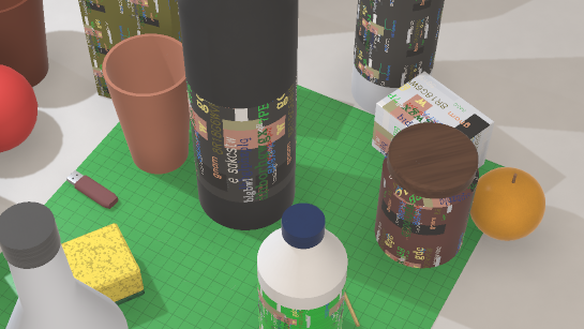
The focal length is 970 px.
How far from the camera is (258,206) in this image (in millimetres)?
828

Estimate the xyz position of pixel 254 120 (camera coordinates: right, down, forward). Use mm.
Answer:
(-29, -34, 745)

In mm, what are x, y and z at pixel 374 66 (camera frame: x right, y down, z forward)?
(76, -89, 899)

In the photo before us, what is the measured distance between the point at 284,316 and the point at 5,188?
12.86 inches

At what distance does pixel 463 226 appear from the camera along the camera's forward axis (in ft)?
2.626

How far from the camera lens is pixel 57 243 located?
487 mm

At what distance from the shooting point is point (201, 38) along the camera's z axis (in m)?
0.689

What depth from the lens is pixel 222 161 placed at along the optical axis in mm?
785

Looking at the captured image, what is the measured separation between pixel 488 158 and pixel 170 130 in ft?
0.969

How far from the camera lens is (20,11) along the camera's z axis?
2.892 feet

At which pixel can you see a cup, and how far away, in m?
[3,29], 0.886 m

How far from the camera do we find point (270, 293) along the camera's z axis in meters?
0.691

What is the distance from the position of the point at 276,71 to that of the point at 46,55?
0.342 m

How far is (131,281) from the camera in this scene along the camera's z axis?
2.571 ft
